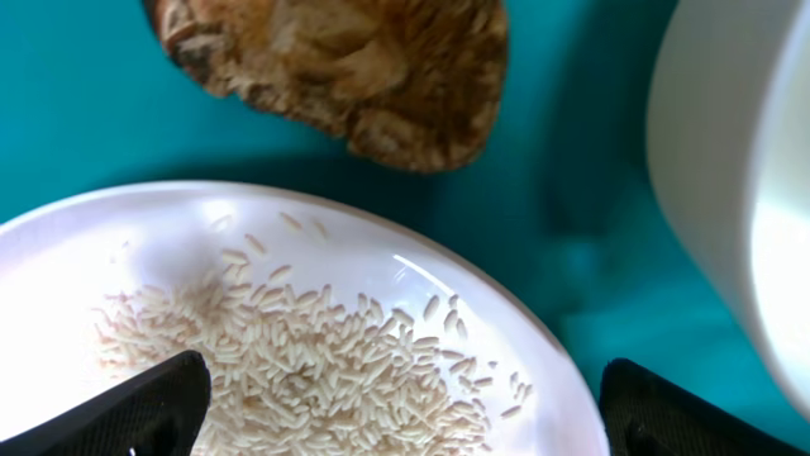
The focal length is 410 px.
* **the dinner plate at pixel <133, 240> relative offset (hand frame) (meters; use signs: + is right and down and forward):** [-0.065, -0.027, +0.016]
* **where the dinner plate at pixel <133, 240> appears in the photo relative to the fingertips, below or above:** above
